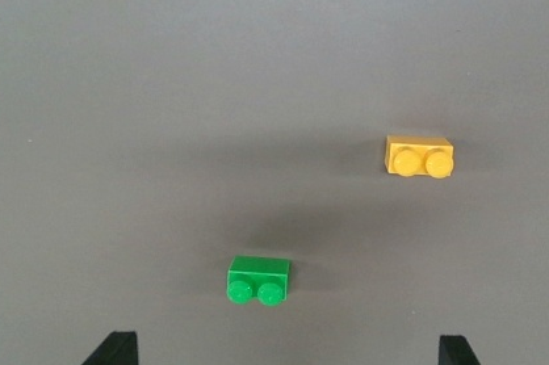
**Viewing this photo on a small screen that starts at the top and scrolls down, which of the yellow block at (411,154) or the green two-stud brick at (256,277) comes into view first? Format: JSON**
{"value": "the yellow block"}

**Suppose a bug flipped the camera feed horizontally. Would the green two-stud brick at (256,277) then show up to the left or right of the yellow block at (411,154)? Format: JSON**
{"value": "right"}

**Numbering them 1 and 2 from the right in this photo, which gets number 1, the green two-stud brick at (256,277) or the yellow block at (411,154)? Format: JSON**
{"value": "the yellow block"}

